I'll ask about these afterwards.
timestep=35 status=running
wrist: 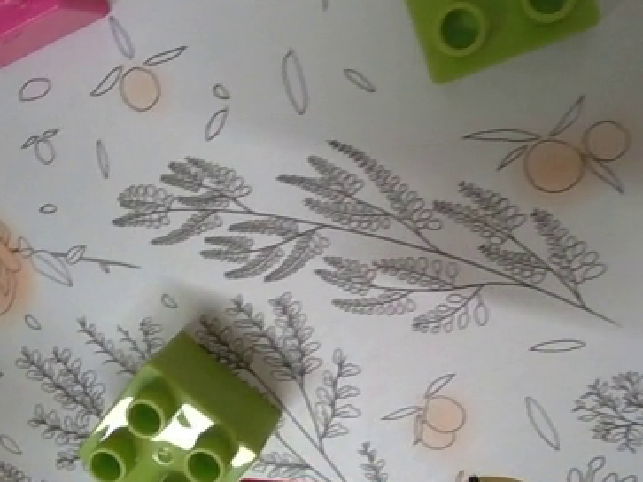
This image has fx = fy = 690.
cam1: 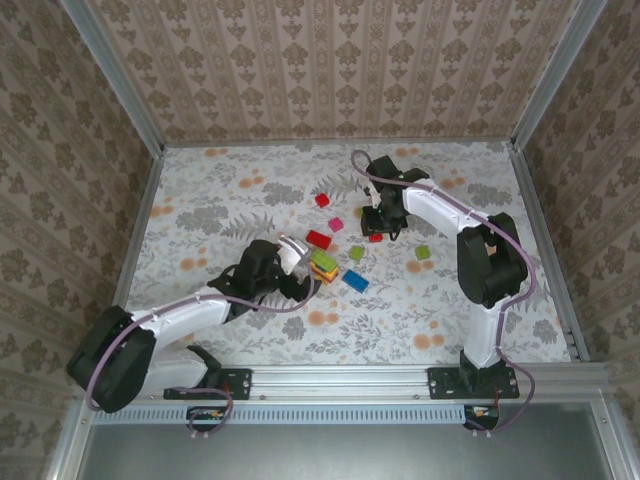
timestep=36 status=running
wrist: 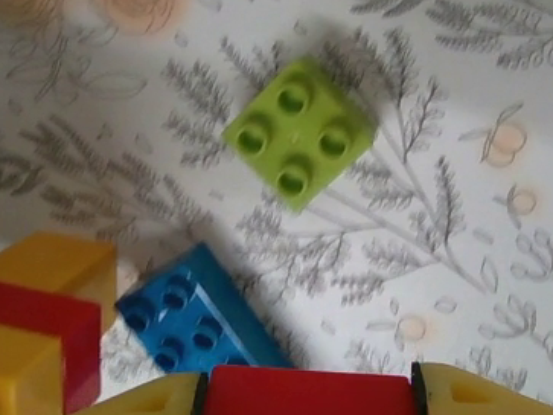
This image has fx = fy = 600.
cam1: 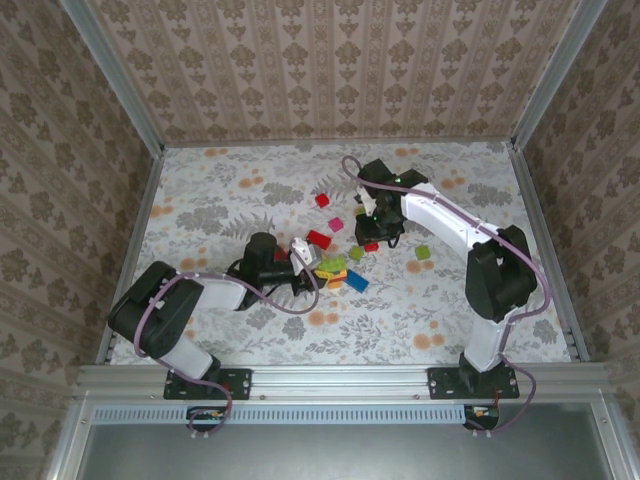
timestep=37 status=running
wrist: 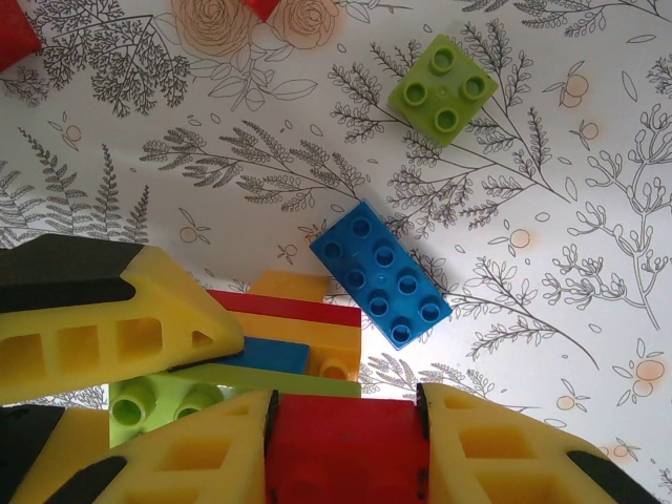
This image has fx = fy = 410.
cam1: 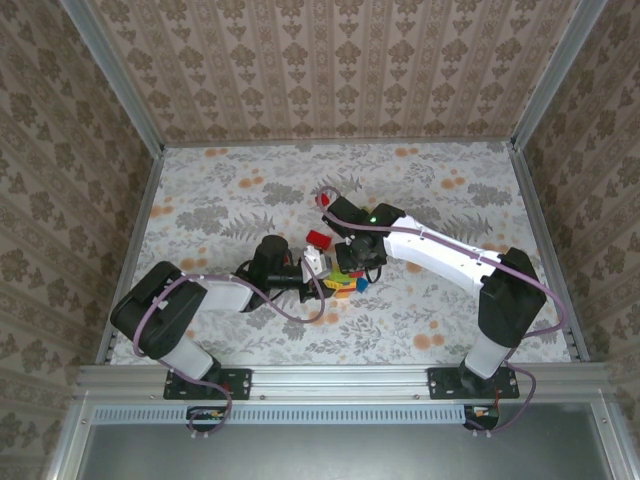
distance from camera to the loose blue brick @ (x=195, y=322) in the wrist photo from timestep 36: 19.2 cm
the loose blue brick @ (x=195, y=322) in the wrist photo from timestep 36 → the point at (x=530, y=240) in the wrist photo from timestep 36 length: 10.7 cm
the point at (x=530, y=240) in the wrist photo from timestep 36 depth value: 17.9 cm
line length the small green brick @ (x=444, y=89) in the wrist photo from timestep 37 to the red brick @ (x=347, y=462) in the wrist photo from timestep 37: 14.0 cm
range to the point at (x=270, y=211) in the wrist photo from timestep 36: 19.5 cm
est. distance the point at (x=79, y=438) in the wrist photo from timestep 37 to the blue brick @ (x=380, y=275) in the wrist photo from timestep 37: 12.2 cm
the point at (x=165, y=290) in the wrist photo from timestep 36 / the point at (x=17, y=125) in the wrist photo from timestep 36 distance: 7.9 cm
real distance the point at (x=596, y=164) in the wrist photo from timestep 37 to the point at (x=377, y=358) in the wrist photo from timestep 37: 13.7 cm
